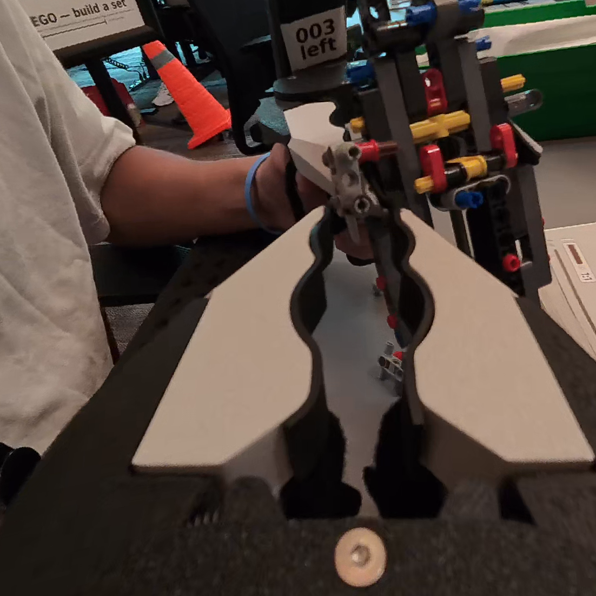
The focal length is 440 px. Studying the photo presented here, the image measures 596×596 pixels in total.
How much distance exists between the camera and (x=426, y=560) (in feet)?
0.166

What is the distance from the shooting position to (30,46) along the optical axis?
341 mm

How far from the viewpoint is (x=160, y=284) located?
17.98 inches

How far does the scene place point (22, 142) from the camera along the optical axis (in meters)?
0.323

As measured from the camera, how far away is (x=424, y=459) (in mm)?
74

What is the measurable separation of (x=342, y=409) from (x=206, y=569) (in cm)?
22.2

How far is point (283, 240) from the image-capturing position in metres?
0.115

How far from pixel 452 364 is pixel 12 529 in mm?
67

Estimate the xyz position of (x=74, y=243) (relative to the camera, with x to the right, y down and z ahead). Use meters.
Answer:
(-0.167, -0.046, 0.369)

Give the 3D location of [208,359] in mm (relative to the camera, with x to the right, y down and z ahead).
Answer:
(-15, 11, 85)

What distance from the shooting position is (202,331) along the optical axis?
91 mm

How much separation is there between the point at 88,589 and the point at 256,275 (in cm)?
6.3

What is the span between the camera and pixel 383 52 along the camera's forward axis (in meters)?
0.131

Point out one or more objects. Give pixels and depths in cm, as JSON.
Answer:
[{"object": "thin dark beam assembly", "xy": [349, 181], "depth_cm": 13.5}]
